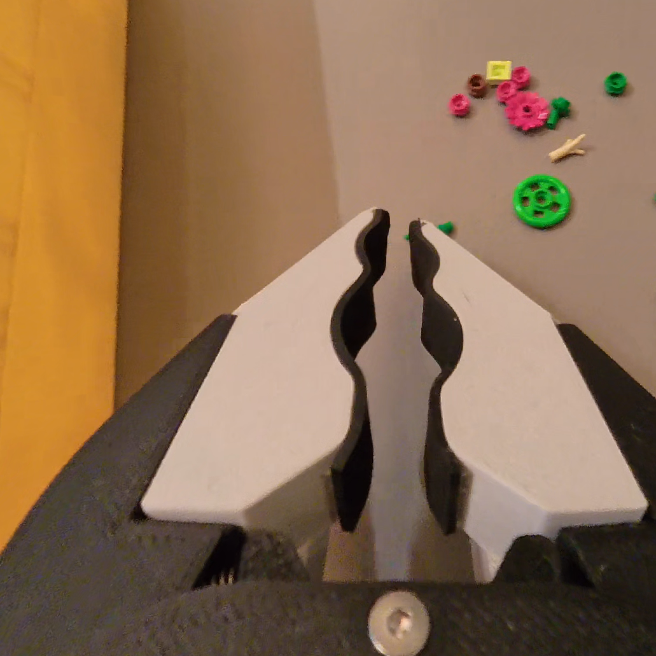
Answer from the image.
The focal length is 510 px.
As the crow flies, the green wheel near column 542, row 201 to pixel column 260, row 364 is 121 millimetres.
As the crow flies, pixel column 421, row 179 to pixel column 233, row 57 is 96 millimetres.
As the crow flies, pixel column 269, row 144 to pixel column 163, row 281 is 63 millimetres.
